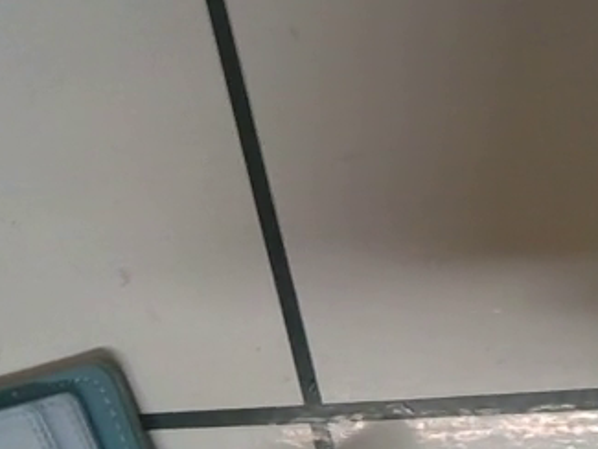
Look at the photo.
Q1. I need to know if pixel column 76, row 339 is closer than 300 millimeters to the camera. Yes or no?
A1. yes

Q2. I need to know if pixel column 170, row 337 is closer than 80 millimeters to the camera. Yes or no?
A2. no

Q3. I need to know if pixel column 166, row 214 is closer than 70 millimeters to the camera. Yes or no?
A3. no

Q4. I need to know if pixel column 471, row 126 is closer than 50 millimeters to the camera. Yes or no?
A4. no

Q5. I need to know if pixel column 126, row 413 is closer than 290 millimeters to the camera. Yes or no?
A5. yes

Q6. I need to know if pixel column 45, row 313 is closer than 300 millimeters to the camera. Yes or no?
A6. yes

